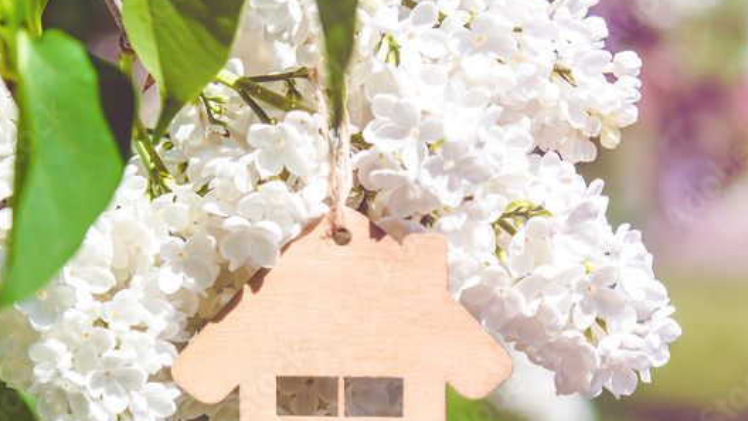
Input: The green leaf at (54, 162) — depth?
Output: 29.0 cm
